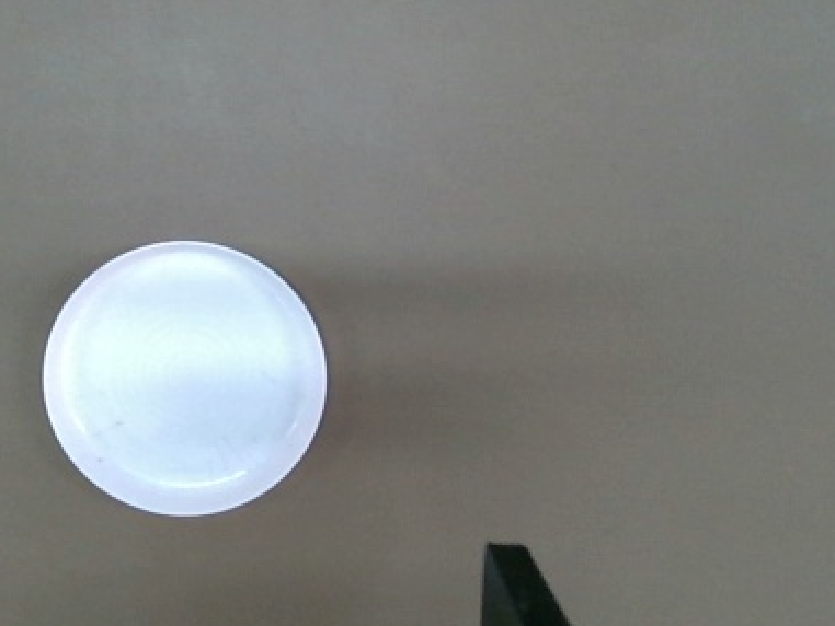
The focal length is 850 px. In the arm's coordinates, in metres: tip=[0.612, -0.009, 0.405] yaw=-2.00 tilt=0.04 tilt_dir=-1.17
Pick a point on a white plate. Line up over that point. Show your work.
White plate: at (187, 355)
Going straight down, the gripper lands at: (257, 295)
Error right in the image ≈ -0.047 m
Error up in the image ≈ -0.040 m
Image right, in the arm's axes = (cos(yaw), sin(yaw)) = (cos(-2.00), sin(-2.00)) = (-0.416, -0.909)
Image up, in the arm's axes = (-sin(yaw), cos(yaw)) = (0.909, -0.416)
Move = error right × image right + error up × image up = -0.047 × (-0.416, -0.909) + (-0.040) × (0.909, -0.416) = (-0.017, 0.059) m
Target = tip + move = (0.612, -0.009) + (-0.017, 0.059) = (0.595, 0.050) m
Length of the move = √((-0.017)² + 0.059²) = 0.061 m
Already lined up (within 0.02 m)? 0.061 ≥ 0.02, so no
